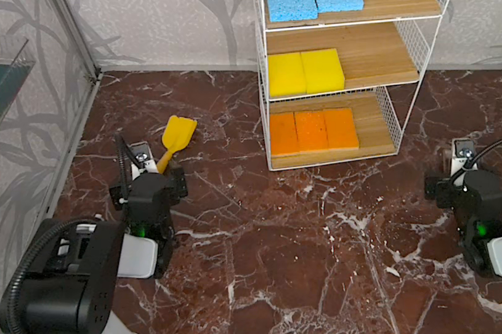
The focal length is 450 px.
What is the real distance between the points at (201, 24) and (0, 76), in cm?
53.9
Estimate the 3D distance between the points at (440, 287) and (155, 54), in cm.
90.3
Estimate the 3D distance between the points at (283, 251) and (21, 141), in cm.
60.5
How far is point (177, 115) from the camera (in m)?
1.13
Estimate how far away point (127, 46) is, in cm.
121.8
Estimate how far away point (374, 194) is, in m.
1.00
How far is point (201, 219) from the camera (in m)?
0.96
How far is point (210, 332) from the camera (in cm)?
81.7
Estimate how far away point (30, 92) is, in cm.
100.9
